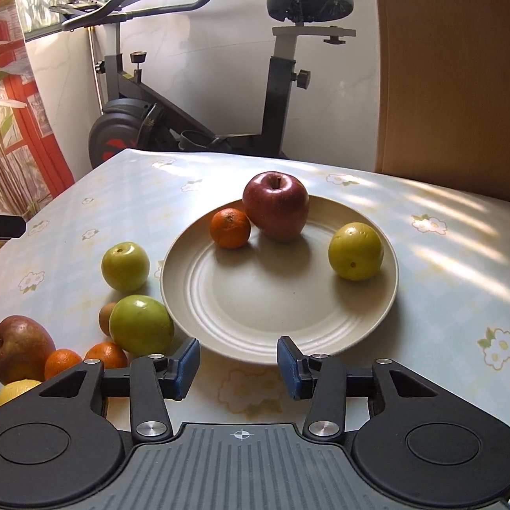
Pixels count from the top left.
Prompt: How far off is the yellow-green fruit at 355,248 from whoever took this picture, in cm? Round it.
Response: Roughly 21 cm.

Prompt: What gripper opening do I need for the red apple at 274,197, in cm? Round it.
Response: Roughly 6 cm.

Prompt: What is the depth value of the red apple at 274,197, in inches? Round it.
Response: Roughly 10 in.

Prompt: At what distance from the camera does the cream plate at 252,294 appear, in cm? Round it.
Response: Roughly 24 cm.

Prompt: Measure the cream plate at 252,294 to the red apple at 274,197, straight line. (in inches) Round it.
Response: Roughly 3 in.

